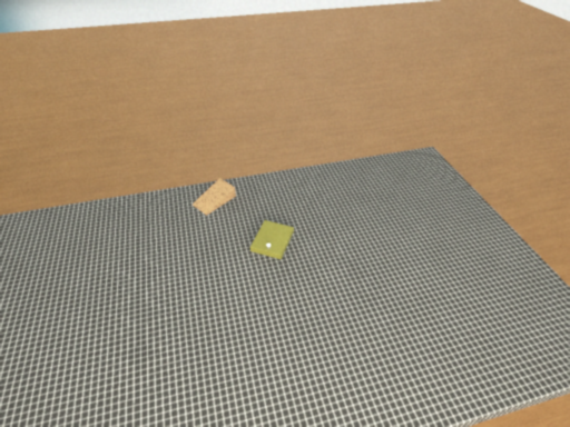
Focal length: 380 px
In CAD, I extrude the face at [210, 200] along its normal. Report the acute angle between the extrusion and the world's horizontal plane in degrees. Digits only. 74
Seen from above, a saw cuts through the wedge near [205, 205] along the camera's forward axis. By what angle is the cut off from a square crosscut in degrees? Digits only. 48
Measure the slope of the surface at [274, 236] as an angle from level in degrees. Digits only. 0
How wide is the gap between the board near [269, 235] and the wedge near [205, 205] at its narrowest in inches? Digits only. 4.1
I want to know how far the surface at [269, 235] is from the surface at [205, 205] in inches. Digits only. 6.4
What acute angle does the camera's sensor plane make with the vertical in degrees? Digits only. 44
